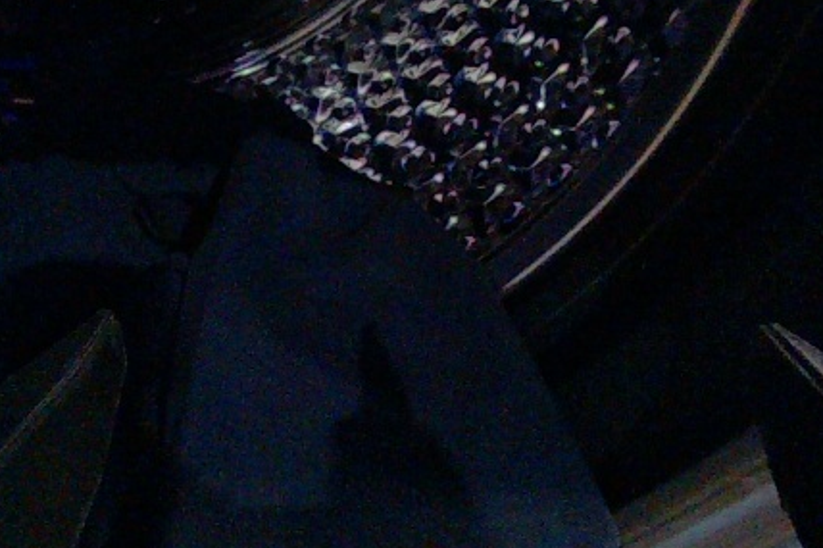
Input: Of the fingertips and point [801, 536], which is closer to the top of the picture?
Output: The fingertips are nearer the top of the picture than point [801, 536].
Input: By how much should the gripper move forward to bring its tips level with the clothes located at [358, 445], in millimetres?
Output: About 66 mm, forward only.
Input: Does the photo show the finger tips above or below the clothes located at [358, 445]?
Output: The finger tips appear above the clothes located at [358, 445] in the photo.
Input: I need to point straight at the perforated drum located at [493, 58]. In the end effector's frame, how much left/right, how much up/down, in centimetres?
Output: It's 7.0 cm right and 8.4 cm down in the gripper's frame.
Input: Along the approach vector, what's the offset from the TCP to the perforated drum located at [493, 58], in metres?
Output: 0.352 m.
